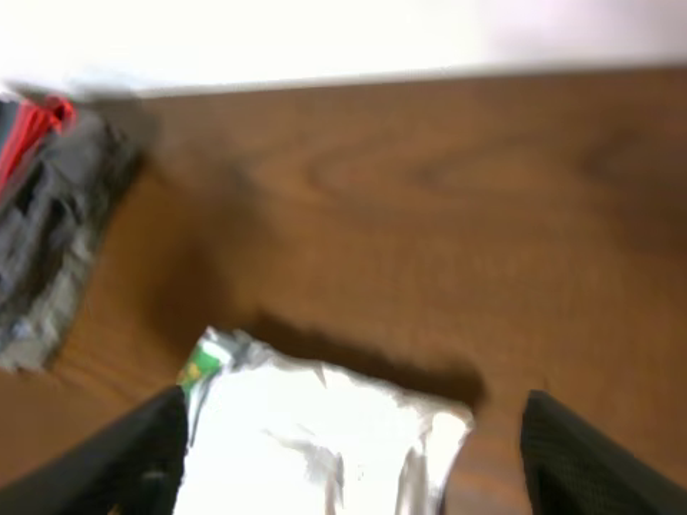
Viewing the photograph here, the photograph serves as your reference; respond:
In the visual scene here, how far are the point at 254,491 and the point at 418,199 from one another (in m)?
0.257

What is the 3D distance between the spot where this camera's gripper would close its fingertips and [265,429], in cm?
24.5

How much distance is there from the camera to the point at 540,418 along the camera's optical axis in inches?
3.30

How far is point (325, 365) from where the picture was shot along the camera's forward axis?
1.253 ft

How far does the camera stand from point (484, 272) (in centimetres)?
36.0

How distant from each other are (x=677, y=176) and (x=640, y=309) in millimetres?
105

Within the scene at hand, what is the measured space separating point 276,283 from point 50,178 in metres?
0.256

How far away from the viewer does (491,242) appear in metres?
0.365

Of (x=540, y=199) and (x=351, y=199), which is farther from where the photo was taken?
(x=351, y=199)

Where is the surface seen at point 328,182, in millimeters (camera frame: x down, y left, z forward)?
(-71, 14, 440)

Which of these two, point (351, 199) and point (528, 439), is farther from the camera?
point (351, 199)

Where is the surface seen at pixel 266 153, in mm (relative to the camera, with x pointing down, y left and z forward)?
(-107, 78, 480)

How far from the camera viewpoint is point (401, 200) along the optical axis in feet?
1.333

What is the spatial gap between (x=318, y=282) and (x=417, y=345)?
4.10 inches

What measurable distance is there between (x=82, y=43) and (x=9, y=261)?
249 mm

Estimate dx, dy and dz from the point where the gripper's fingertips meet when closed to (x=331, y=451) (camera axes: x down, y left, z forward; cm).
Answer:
(9.3, 1.0, 21.1)

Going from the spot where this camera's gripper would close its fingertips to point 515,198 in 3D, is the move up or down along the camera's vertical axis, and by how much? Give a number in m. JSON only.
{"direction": "up", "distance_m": 0.082}

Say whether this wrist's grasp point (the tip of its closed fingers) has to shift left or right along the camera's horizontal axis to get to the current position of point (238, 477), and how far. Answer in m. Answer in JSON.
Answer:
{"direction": "left", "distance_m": 0.073}

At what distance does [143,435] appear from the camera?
0.247 ft

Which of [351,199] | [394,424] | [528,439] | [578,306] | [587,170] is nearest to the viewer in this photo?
[528,439]

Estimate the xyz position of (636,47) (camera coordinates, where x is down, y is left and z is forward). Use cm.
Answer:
(-16.5, -23.1, 35.5)

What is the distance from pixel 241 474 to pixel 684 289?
0.325m

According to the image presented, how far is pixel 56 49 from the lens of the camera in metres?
0.534

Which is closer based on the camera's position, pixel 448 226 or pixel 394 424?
pixel 394 424

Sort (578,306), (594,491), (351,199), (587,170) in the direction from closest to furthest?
(594,491) < (578,306) < (587,170) < (351,199)

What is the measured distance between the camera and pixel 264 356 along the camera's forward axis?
345 mm

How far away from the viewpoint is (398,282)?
1.255 feet
